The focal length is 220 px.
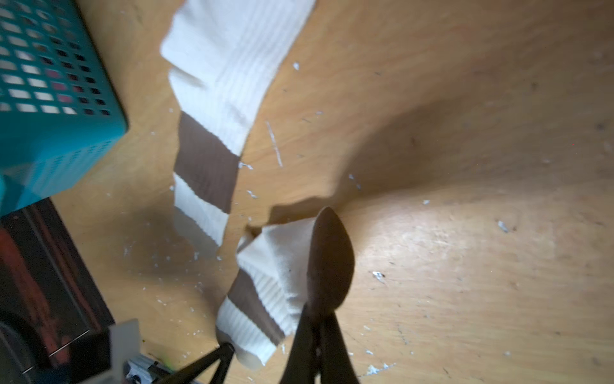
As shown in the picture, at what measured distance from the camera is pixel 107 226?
38.1cm

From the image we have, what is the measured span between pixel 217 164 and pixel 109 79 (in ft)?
0.580

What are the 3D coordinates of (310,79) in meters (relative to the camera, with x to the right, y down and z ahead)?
(0.000, -0.063, 0.130)

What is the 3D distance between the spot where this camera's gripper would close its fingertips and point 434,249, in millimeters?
79

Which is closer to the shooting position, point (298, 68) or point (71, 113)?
point (298, 68)

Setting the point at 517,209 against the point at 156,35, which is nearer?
the point at 517,209

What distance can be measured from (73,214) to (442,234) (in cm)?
67.6

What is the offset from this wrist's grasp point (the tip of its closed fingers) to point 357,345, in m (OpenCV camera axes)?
(0.038, 0.067, 0.079)

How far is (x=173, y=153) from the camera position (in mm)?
221

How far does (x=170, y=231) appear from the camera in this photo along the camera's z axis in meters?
0.273

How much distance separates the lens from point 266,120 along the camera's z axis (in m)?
0.154

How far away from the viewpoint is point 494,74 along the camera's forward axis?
91 millimetres

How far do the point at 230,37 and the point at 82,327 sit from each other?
81.7cm

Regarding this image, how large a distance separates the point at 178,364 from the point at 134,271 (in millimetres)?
191

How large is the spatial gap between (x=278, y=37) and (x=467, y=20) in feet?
0.316

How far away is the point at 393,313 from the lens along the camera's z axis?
149mm

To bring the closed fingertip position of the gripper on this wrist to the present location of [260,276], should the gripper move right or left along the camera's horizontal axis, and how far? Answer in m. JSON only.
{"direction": "left", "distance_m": 0.044}

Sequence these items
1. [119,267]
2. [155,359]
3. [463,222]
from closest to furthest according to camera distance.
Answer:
[463,222] < [119,267] < [155,359]

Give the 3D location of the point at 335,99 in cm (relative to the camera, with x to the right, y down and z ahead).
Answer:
(1.5, -5.0, 12.6)

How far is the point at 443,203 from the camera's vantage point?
4.52 inches

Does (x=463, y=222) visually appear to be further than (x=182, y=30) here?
No

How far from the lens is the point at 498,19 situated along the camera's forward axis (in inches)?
3.39

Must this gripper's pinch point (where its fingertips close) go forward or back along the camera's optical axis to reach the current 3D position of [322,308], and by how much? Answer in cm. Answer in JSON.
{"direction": "back", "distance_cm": 1.7}

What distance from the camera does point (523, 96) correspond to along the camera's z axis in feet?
0.292

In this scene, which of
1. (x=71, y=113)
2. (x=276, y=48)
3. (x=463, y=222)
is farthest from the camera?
(x=71, y=113)

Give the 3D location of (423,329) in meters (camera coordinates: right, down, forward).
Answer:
(0.075, 0.086, 0.142)

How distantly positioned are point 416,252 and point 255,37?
6.31 inches
